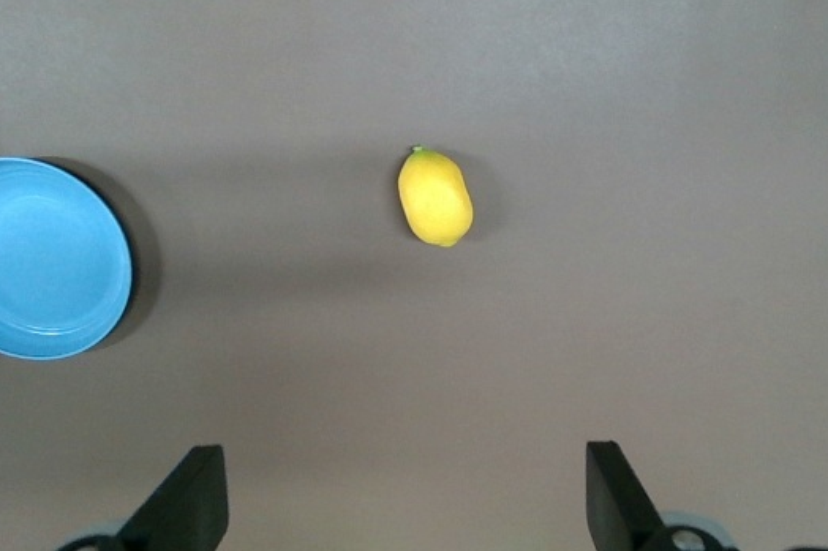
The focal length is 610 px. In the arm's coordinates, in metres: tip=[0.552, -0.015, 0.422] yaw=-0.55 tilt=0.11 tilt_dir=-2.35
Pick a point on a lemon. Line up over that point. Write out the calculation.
Lemon: at (435, 198)
Where the gripper would land: (440, 202)
Gap right in the picture ≈ -0.005 m
Gap up in the picture ≈ 0.004 m
Picture right, in the arm's axes = (cos(yaw), sin(yaw)) = (cos(-0.55), sin(-0.55)) = (0.853, -0.523)
Picture up, in the arm's axes = (-sin(yaw), cos(yaw)) = (0.523, 0.853)
Move = gap right * picture right + gap up * picture up = -0.005 * (0.853, -0.523) + 0.004 * (0.523, 0.853) = (-0.002, 0.006) m
Target = tip + move = (0.552, -0.015) + (-0.002, 0.006) = (0.550, -0.009) m
Length of the move = sqrt((-0.002)^2 + 0.006^2) = 0.006 m
Lined up to begin with (within 0.02 m)? 0.006 < 0.02, so yes
